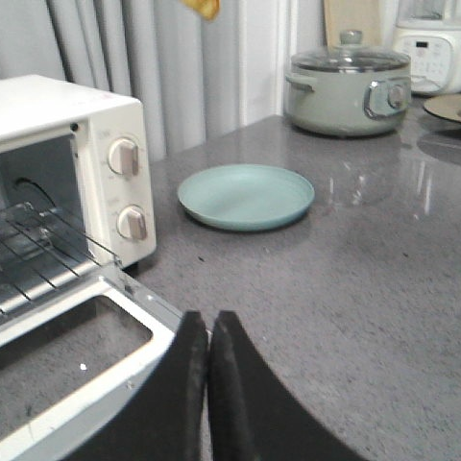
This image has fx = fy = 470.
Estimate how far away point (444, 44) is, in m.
1.11
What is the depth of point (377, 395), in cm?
38.8
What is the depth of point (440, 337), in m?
0.44
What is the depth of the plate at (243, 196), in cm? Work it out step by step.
Physical size ≈ 19.4 cm
Opposite edges: (179, 197), (313, 197)
Size in the image = 313 - 179 = 134 px
Depth = focal length · physical size / size in the image = 470 · 19.4 / 134 = 68.0 cm
